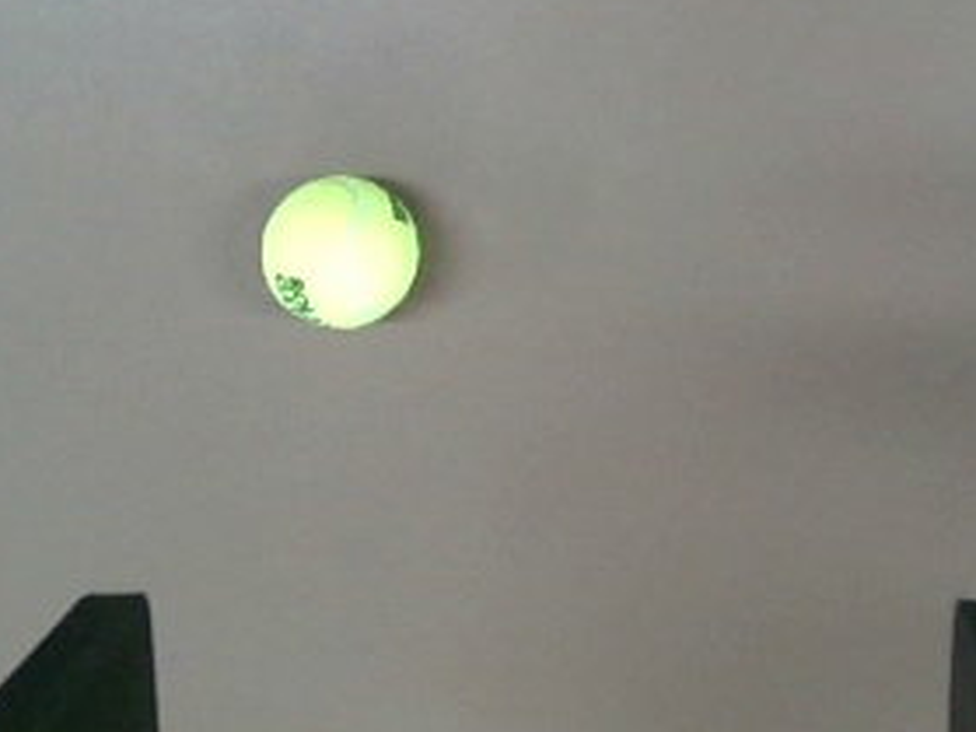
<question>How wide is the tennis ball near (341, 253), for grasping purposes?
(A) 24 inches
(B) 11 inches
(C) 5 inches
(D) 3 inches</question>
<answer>D</answer>
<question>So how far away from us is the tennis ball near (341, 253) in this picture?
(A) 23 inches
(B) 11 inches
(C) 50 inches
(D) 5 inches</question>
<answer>A</answer>
